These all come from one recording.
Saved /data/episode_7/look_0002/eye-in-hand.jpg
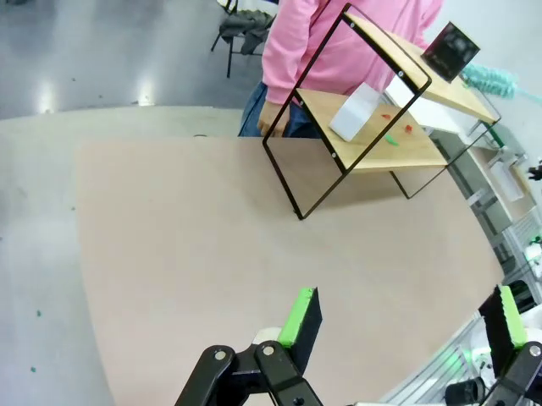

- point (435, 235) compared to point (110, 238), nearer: Point (110, 238).
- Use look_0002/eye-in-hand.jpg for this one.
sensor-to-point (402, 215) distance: 34.2 inches.
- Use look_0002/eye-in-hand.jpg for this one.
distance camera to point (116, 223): 17.9 inches.
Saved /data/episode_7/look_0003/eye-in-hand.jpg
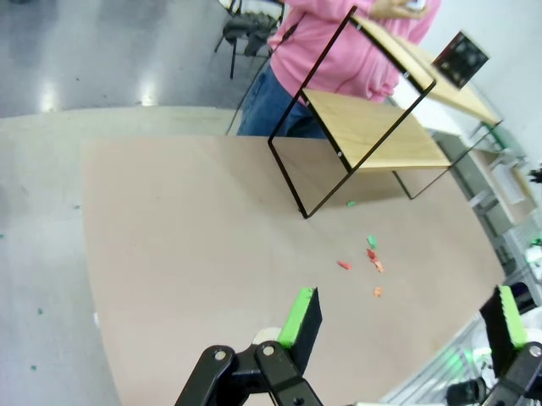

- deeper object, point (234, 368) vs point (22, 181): Point (22, 181).
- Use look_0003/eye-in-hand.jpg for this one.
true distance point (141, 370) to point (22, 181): 51.7 inches.
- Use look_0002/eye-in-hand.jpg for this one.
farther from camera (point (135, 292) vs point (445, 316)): Point (445, 316).
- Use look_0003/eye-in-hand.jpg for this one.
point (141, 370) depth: 13.6 inches.
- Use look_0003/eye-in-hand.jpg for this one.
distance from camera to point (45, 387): 30.2 inches.
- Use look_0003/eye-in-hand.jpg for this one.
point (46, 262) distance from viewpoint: 39.7 inches.
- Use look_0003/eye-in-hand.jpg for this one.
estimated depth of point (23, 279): 36.2 inches.
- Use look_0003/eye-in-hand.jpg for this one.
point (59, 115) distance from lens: 53.1 inches.
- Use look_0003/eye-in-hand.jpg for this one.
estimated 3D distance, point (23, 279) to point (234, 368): 52.1 inches.
